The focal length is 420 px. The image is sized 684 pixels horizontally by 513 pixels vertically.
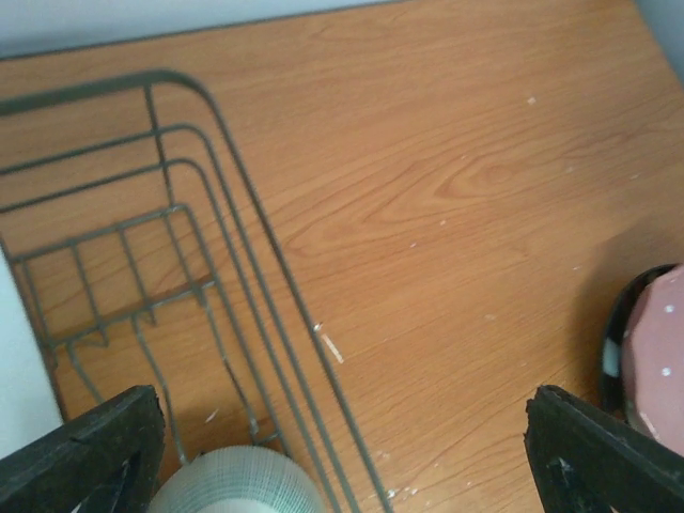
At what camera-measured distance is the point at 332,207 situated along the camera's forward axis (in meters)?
0.328

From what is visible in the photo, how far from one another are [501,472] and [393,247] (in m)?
0.187

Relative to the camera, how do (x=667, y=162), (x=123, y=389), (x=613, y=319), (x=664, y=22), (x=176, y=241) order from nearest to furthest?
(x=123, y=389) → (x=176, y=241) → (x=613, y=319) → (x=667, y=162) → (x=664, y=22)

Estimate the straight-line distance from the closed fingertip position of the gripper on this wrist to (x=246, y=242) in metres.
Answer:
0.138

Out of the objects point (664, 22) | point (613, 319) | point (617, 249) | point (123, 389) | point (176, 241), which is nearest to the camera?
point (123, 389)

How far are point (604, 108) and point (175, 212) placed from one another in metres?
0.433

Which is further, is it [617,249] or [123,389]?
[617,249]

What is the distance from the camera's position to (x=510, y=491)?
1.005ft

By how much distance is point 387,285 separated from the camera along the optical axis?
12.73 inches

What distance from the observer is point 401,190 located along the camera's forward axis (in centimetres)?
34.7

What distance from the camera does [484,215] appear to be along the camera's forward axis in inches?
14.23

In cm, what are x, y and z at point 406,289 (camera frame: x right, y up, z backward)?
(5.3, -2.4, -32.6)

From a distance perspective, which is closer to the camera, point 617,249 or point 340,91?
point 340,91

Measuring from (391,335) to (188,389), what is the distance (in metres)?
0.147

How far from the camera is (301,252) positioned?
31.3 cm

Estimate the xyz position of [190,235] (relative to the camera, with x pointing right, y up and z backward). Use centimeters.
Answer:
(-10.5, 1.6, -29.7)

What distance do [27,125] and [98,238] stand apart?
0.097 metres

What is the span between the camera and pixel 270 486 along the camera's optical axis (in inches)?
8.82

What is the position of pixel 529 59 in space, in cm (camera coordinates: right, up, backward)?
(19.4, 20.2, -42.2)

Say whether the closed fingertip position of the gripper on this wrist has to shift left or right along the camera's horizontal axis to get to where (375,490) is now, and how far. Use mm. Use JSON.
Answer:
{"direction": "right", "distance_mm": 24}

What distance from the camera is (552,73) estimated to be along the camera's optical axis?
16.71 inches

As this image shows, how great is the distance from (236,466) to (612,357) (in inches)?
11.43

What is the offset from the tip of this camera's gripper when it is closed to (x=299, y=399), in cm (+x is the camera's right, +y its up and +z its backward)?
(-2.8, -6.2, -19.2)

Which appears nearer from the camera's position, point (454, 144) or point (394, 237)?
point (394, 237)

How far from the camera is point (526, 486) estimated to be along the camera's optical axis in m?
0.310

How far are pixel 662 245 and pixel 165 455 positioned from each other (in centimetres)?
46.7

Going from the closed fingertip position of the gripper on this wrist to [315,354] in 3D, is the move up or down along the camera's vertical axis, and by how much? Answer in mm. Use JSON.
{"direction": "down", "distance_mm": 34}
